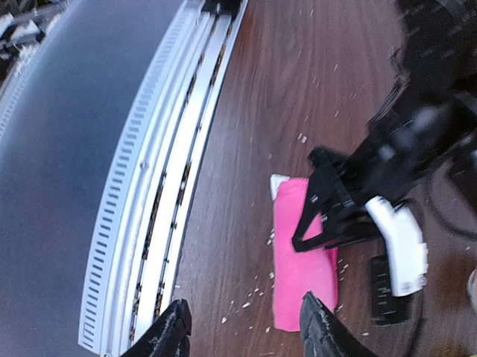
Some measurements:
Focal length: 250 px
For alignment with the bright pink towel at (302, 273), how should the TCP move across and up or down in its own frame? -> right by 5.7 cm; down by 9.2 cm
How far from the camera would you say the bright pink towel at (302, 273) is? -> 23.0 cm
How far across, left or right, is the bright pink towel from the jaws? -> right by 5.7 cm
